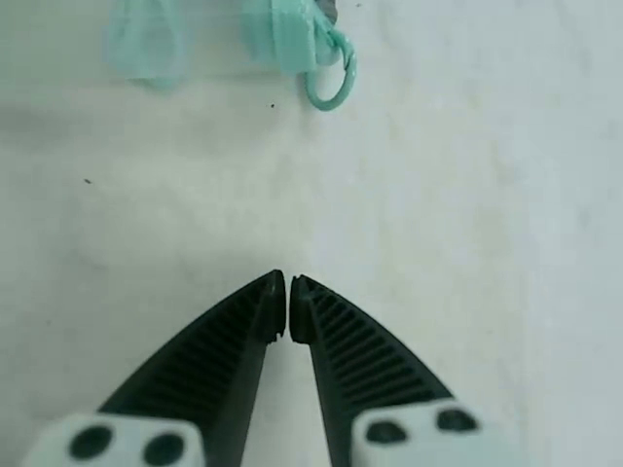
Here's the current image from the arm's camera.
Prompt: I want to know how far the spot at (407, 363) is from the camera. In m, please.
Response: 0.099 m.

Prompt: 0.11 m — is the spot at (427, 58) closer than that to the camera? Reply YES or NO.
Response: NO.

Prompt: Order the spot at (102, 289) and the spot at (486, 192) by distance to the camera: which is closest?
Response: The spot at (102, 289).

